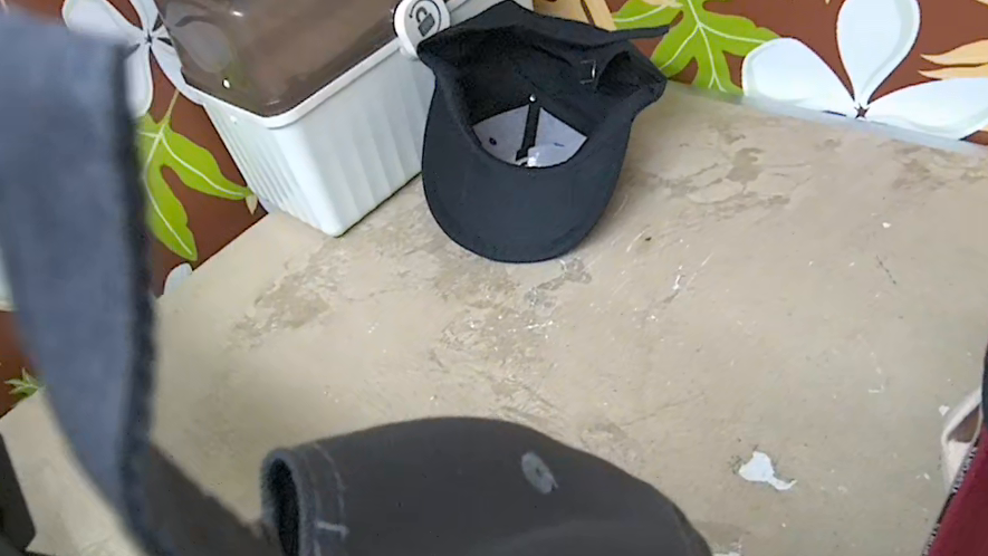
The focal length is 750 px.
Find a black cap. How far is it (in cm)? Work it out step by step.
Pixel: (506, 60)
Edge pixels: (503, 260), (552, 17)
Span in pixels = sqrt((552 - 503)^2 + (260 - 17)^2) = 248 px
Real span: about 21.1 cm
Distance from the camera = focal length * real span / span in pixels = 750 * 21.1 / 248 = 63.8 cm
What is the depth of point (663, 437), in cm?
48.5
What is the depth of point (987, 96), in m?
0.59
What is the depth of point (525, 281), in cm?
61.8
